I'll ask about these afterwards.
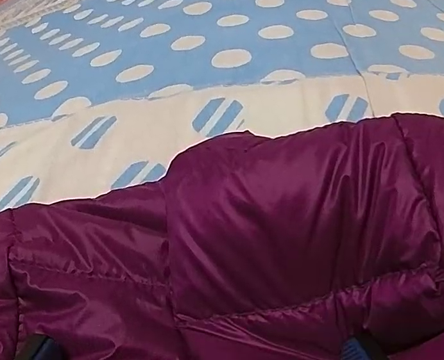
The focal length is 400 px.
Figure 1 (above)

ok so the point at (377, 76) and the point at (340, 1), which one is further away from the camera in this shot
the point at (340, 1)
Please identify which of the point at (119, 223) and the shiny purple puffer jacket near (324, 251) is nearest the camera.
the shiny purple puffer jacket near (324, 251)
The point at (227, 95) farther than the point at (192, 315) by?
13.0 centimeters
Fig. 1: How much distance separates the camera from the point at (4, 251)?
11.9 centimeters
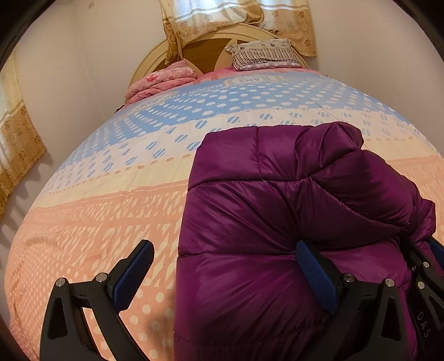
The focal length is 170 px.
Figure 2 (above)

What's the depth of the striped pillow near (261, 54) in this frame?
101.7 centimeters
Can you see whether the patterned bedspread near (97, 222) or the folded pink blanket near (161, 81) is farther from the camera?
the folded pink blanket
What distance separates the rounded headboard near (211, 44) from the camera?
111.6 centimeters
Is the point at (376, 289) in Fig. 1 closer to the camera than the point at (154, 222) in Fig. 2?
yes
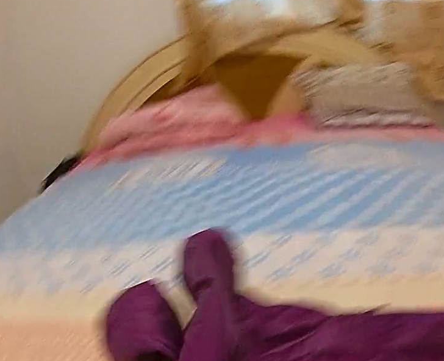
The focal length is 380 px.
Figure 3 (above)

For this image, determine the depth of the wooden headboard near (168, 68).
185.2 centimeters
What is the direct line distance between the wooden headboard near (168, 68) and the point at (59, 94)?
65.4 centimeters
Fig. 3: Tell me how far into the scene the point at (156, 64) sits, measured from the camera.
185.1 centimeters
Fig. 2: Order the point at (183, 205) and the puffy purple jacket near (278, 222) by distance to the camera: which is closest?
the puffy purple jacket near (278, 222)
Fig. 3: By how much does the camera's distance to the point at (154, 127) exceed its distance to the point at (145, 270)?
89.8 centimeters
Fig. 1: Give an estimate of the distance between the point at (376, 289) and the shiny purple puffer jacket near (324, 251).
1.8 centimeters
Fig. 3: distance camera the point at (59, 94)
197.0 centimeters
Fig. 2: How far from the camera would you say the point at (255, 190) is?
9.4 centimeters
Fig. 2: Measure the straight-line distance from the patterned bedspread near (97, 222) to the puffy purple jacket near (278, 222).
26.0 centimeters
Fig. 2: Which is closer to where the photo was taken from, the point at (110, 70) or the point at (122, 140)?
the point at (122, 140)
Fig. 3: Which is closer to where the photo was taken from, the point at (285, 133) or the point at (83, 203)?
the point at (83, 203)
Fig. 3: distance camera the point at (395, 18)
168.7 centimeters
